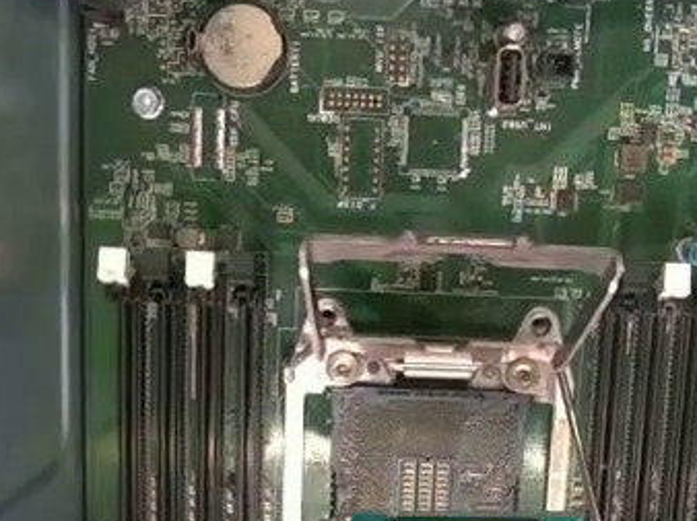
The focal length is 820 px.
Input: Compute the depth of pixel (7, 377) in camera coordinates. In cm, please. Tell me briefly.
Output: Around 18.3 centimetres.
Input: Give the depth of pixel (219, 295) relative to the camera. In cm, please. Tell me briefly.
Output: 20.8 centimetres.
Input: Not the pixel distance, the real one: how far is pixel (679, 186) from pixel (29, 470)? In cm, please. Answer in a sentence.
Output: My estimate is 17.6 centimetres.
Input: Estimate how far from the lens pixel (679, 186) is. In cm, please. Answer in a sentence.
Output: It's roughly 20.9 centimetres from the lens.
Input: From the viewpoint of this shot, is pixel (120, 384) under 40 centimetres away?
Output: Yes.
